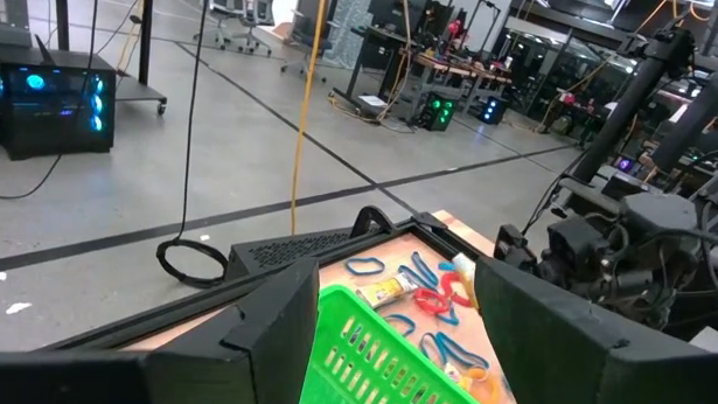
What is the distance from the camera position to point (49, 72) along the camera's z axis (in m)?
1.820

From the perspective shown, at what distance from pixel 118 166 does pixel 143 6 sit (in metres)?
1.237

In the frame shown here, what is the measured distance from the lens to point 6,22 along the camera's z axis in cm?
187.5

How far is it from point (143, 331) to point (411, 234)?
488 mm

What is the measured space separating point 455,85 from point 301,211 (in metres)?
3.980

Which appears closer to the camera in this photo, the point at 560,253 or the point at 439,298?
the point at 560,253

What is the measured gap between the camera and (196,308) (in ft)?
1.384

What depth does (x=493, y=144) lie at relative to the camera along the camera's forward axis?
5118mm

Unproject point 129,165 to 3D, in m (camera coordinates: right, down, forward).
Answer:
(-1.305, -0.209, 2.149)

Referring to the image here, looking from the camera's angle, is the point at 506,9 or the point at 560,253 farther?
the point at 506,9

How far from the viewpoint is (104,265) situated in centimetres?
150.5

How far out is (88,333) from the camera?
35.8 cm

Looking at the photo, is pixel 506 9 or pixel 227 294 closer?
pixel 227 294

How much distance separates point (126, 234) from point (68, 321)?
504 mm

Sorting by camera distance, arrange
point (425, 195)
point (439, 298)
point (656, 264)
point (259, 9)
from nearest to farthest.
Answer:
point (656, 264)
point (439, 298)
point (425, 195)
point (259, 9)

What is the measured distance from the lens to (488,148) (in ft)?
16.385

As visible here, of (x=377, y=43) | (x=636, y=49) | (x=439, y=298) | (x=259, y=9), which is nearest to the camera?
(x=439, y=298)

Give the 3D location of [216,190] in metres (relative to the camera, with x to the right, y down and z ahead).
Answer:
(-0.833, -0.065, 2.221)

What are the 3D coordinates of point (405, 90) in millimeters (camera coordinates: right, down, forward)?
(583, -1388, 4702)

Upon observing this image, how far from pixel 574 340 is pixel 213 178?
8.023 feet

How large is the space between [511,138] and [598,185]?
194.35 inches

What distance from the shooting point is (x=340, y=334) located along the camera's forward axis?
23.5 centimetres

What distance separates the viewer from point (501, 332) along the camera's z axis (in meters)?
0.089
